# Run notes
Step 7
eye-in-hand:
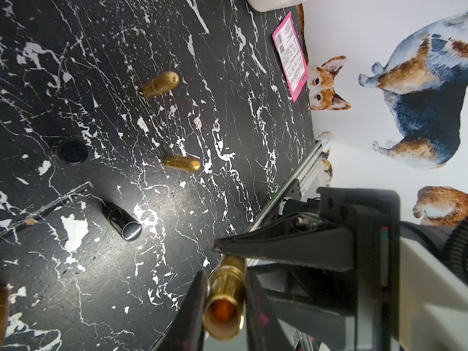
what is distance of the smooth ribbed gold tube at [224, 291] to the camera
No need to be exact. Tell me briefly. 9 centimeters.
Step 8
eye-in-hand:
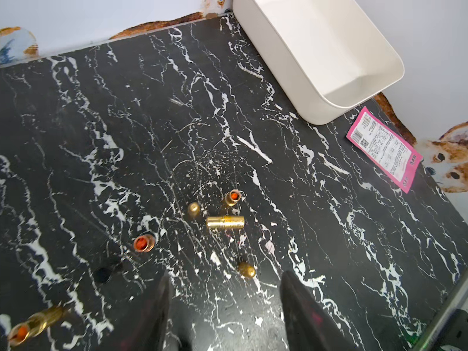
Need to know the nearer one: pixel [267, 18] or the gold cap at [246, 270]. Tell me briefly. Should be the gold cap at [246, 270].
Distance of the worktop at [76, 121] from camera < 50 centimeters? Yes.
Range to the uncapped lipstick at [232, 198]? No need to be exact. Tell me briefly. Looks like 28 centimeters.
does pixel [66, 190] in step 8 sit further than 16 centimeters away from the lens Yes.
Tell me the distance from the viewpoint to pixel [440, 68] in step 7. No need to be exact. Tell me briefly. About 44 centimeters.
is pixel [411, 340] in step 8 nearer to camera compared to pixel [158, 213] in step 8 No.
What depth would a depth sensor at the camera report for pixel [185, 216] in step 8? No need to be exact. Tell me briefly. Looks like 30 centimeters.
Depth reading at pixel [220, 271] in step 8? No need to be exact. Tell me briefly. Looks like 30 centimeters.
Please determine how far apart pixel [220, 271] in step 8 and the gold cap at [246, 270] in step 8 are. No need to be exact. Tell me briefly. roughly 4 centimeters
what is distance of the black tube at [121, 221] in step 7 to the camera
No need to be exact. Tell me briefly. The black tube at [121, 221] in step 7 sits about 20 centimeters away.
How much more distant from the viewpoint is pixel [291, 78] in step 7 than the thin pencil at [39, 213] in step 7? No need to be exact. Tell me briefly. Depth difference is 32 centimeters.
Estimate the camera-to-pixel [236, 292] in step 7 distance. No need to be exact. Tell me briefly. 9 centimeters, roughly.
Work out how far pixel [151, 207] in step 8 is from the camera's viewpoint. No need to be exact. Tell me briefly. Around 30 centimeters.
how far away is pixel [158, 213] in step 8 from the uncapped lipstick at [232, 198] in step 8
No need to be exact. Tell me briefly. The distance is about 12 centimeters.
